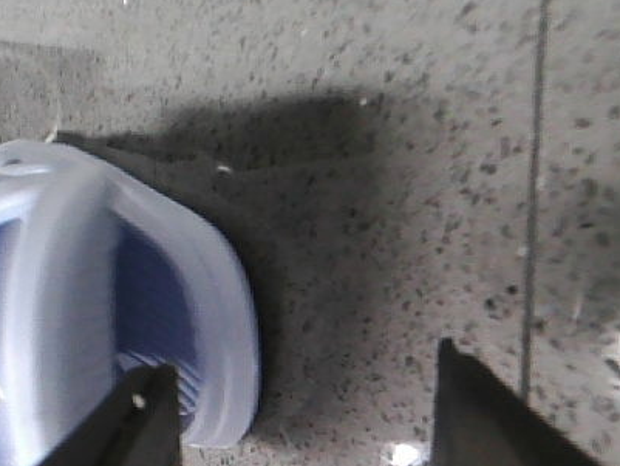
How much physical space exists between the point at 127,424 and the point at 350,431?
4.91 inches

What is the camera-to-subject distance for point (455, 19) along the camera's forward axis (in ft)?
0.56

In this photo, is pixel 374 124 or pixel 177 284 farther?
pixel 177 284

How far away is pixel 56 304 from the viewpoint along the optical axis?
0.574ft

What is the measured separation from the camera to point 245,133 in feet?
0.80

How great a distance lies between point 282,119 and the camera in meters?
0.23

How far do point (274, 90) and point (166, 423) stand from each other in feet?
0.47

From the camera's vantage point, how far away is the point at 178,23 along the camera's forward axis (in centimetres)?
27.5

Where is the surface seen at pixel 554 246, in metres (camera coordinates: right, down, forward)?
(0.049, 0.003, 0.155)

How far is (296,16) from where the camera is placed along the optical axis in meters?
0.22

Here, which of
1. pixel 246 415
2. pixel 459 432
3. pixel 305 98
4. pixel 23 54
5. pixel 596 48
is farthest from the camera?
pixel 23 54

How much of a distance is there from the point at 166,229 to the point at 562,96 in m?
0.12

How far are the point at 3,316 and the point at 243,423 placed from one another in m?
0.09

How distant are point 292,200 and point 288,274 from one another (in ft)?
0.07

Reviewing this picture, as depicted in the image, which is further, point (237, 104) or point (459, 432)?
point (237, 104)

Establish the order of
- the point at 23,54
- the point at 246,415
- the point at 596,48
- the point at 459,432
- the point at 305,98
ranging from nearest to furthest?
1. the point at 459,432
2. the point at 596,48
3. the point at 305,98
4. the point at 246,415
5. the point at 23,54

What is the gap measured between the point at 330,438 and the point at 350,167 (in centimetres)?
7.7

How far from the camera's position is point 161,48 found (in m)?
0.29

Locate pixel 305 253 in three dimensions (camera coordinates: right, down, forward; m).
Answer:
(-0.001, 0.006, 0.221)

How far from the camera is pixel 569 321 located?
0.503ft

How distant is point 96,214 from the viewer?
191 mm

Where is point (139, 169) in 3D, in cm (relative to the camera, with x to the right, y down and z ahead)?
(-6.9, -2.6, 30.8)
